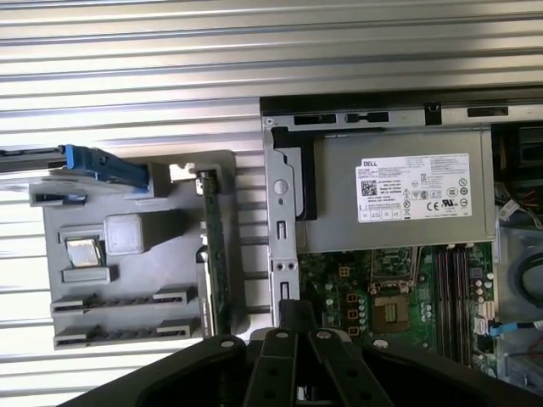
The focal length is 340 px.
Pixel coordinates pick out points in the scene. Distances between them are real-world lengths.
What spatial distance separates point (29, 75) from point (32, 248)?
19.5 centimetres

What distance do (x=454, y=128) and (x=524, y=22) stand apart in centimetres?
26.5

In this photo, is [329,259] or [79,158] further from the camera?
[329,259]

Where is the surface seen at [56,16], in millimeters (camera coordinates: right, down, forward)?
(-243, -215, 374)

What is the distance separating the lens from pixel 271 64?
0.374 meters

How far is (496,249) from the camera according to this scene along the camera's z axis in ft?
1.231

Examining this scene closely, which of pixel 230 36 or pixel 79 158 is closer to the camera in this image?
pixel 79 158

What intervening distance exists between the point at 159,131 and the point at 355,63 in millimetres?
233

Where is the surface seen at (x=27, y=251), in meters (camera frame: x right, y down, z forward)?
(-0.278, 0.050, 0.377)

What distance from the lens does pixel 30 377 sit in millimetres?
380

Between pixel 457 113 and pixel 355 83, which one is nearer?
pixel 457 113

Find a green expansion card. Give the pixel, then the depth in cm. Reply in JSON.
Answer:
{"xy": [213, 246], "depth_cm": 31.2}

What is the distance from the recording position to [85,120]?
376 mm

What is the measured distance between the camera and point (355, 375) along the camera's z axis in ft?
0.290

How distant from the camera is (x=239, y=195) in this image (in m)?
0.378

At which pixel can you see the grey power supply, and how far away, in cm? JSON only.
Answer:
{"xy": [399, 195], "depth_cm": 22.4}

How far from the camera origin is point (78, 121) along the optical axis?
14.80 inches

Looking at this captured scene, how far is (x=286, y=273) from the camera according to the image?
0.683ft

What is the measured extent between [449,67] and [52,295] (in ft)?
1.684
